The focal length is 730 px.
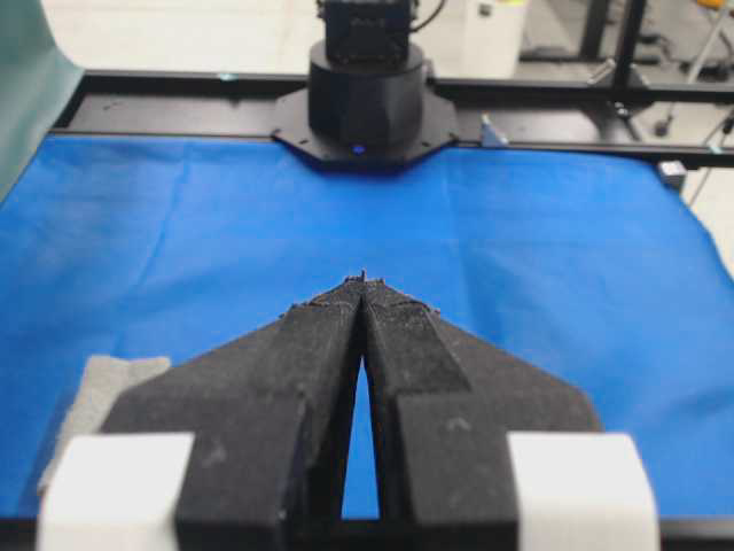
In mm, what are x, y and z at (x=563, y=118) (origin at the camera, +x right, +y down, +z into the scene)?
(243, -176, 848)

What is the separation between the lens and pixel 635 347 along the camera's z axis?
0.371 feet

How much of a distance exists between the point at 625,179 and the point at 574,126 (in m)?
0.127

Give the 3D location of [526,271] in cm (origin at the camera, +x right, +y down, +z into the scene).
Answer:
(14.3, 0.1, 60.4)

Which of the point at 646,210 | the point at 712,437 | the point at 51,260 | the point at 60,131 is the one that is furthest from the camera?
the point at 60,131

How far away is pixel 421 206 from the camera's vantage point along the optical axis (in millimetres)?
685

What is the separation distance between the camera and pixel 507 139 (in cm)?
79.6

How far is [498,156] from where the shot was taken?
764 mm

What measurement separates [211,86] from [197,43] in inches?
66.05

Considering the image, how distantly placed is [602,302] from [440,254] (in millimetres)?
137

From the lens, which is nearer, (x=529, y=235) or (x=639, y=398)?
(x=639, y=398)

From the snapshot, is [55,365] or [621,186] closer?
[55,365]

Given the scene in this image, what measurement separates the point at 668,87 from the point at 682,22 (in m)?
3.134

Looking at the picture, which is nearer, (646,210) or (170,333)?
(170,333)

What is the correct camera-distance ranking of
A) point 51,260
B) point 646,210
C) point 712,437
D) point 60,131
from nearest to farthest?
point 712,437 < point 51,260 < point 646,210 < point 60,131

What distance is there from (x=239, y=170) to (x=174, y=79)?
234 millimetres

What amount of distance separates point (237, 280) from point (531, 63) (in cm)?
292.4

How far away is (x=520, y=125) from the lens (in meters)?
0.831

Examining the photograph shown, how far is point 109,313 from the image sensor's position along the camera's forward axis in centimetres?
55.2

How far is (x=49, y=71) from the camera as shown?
817mm

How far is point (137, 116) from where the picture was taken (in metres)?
0.839

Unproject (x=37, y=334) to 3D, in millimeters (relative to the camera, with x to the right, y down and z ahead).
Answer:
(-231, 47, 531)

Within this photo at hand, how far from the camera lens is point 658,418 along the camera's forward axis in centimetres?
9.5
